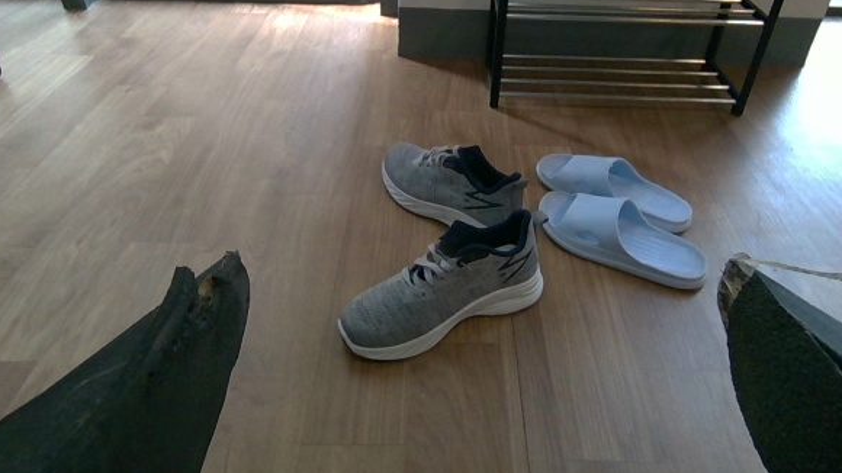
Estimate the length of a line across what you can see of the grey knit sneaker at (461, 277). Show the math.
Actual span ≈ 24.2 cm
Edge pixels: (340, 329), (536, 245)
Apparent span = √((536 - 340)² + (329 - 245)²) = 213 px
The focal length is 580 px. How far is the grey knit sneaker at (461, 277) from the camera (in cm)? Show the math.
Depth = focal length × actual span / apparent span = 580 × 24.2 / 213 = 65.9 cm
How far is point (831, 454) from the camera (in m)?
0.07
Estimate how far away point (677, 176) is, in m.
0.96
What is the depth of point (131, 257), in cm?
79.6
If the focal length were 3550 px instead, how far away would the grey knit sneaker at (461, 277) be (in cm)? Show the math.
Depth = focal length × actual span / apparent span = 3550 × 24.2 / 213 = 403.3 cm
